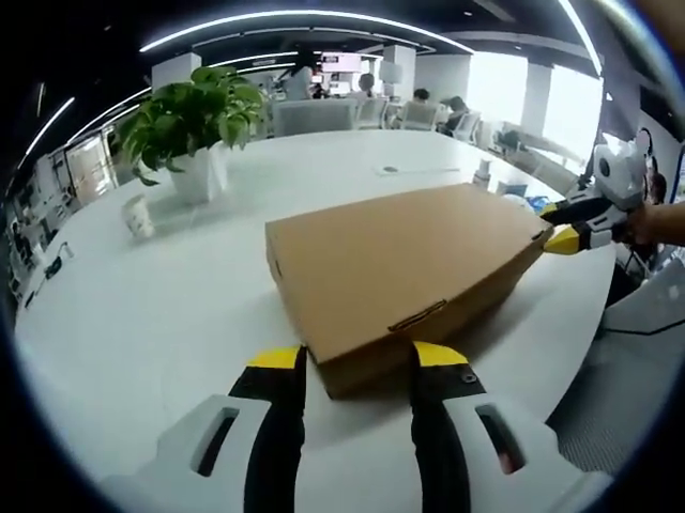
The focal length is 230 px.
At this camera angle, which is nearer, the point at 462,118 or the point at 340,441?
the point at 340,441

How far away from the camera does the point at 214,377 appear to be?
6.52 inches

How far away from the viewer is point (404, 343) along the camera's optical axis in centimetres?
12.0

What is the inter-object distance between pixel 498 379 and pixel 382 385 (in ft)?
0.406

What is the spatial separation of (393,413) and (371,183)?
45.3 cm

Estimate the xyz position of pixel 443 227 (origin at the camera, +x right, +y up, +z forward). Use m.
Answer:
(0.079, 0.018, 0.184)

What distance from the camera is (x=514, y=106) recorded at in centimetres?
310.4

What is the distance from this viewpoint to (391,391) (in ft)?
0.564

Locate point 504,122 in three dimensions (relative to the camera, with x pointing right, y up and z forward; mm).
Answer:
(3214, 2658, 3424)

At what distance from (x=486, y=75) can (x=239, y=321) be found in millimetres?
5876

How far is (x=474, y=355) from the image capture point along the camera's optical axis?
0.194m

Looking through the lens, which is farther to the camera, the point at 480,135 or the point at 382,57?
the point at 382,57

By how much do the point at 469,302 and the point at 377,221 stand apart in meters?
0.099

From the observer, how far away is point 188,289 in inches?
9.79

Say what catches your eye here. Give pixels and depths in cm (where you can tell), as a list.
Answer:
- shoe box (407, 262): 14.9 cm
- white bench (161, 310)

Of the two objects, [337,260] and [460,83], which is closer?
[337,260]

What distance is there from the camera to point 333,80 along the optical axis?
279.5cm

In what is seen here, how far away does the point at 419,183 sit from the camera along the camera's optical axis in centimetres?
51.8
